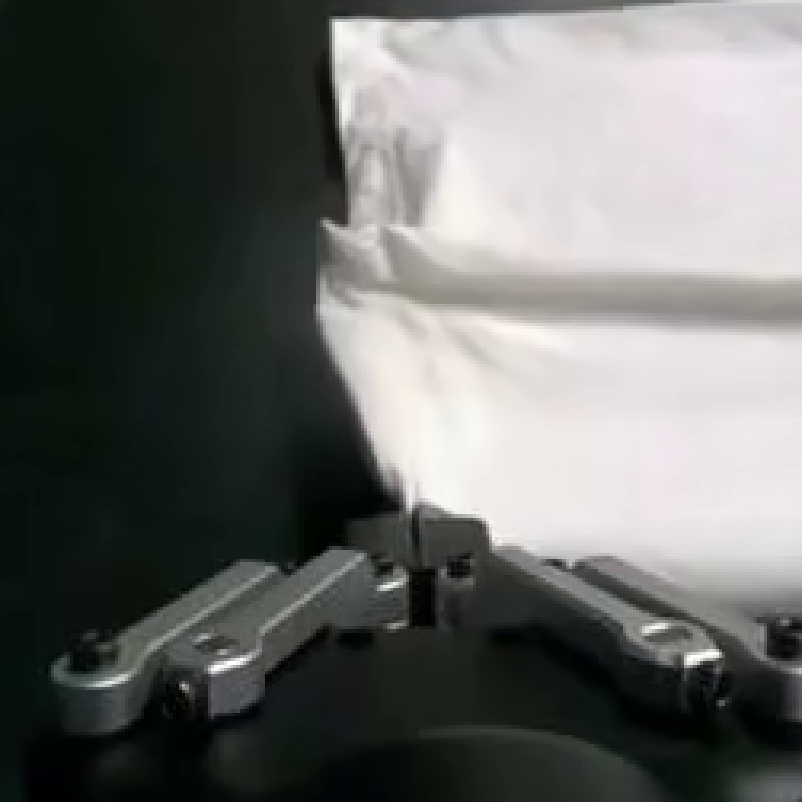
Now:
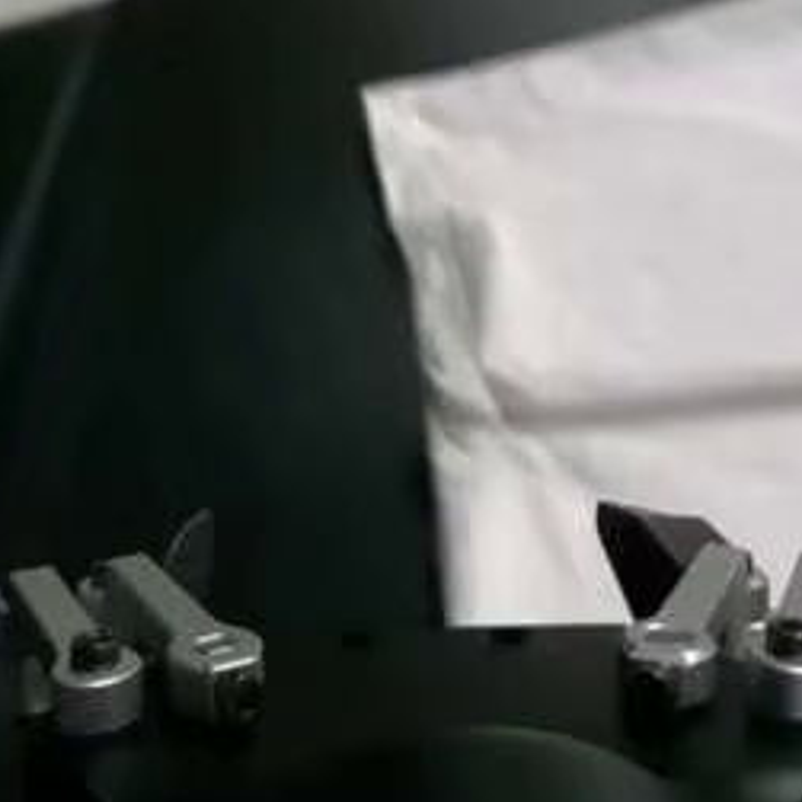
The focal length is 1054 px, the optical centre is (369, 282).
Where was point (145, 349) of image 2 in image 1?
out of view
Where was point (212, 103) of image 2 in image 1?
[108, 106]
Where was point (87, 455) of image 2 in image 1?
out of view
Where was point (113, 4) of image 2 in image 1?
out of view
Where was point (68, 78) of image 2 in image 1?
out of view
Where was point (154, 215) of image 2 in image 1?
out of view
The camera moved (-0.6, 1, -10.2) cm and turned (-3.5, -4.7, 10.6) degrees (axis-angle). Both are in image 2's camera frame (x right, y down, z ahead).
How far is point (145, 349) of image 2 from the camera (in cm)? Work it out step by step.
In image 1: out of view, so can't triangulate
Depth by eye ≈ 40.5 cm
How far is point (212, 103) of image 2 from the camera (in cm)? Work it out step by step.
In image 1: (108, 106)
Lens distortion: small
With the camera's turn undone = (108, 106) rotated by (3.5, 4.7, -10.6) degrees = (162, 86)
Parallax in x = 162 - 212 = -50 px
Pixels from centre = 162 - 369 = -207 px
Depth = (focal length · move right - pixels from centre · move ahead) / parallax = (1054 · (-0.6) - (-207) · (-10.2)) / (-50) = (-632.4 - 2111.4) / (-50) = -2743.8 / (-50) = 54.9 cm
